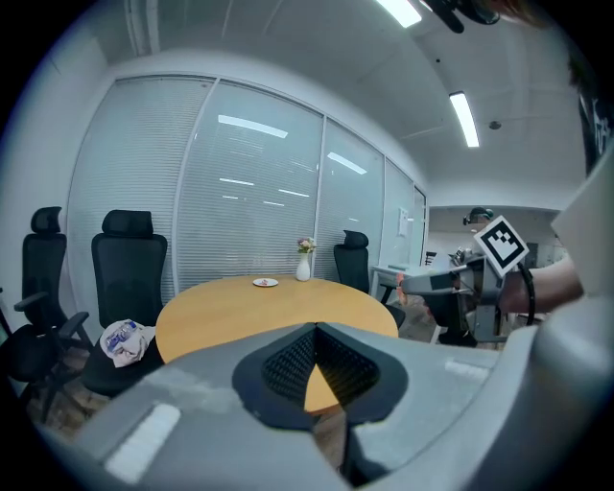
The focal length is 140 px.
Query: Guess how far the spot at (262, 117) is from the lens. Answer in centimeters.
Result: Estimated at 92.9 cm.
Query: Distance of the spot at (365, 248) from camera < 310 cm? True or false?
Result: True.
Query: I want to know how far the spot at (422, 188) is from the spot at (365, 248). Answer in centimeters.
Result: That's roughly 266.9 cm.
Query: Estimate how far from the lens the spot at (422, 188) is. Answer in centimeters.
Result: It's about 262.8 cm away.
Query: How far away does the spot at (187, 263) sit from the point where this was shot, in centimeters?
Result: Approximately 80.9 cm.
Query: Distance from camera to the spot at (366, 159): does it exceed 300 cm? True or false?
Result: False.
